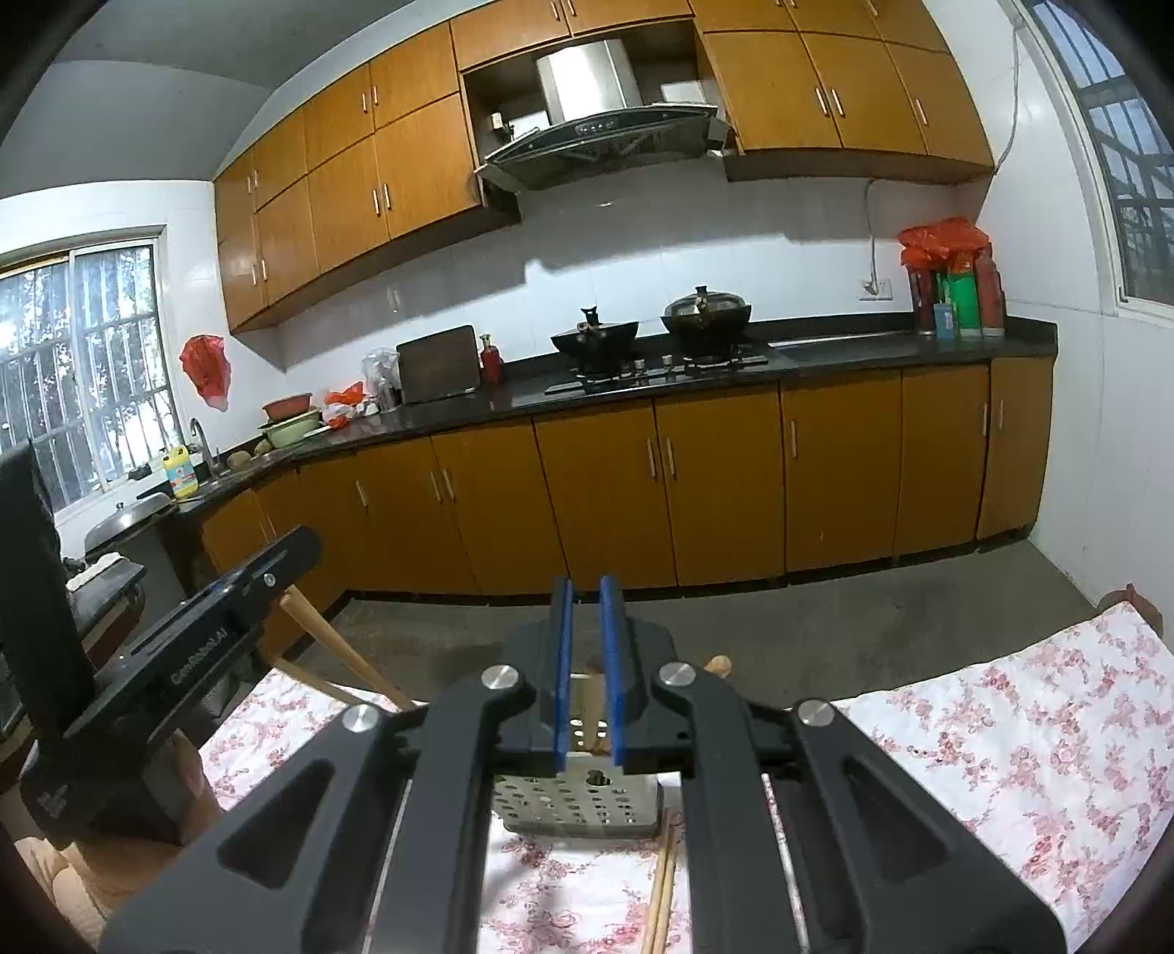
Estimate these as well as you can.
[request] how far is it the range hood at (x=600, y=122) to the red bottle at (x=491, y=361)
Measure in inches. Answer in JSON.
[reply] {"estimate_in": 43.6}
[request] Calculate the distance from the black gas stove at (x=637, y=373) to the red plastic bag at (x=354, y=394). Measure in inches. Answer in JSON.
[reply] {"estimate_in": 59.4}
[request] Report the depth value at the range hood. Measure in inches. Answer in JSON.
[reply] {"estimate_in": 43.9}
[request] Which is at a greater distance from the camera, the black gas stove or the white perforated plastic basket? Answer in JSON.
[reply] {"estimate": "black gas stove"}
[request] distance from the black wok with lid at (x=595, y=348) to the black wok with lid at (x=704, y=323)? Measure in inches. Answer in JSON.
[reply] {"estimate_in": 14.7}
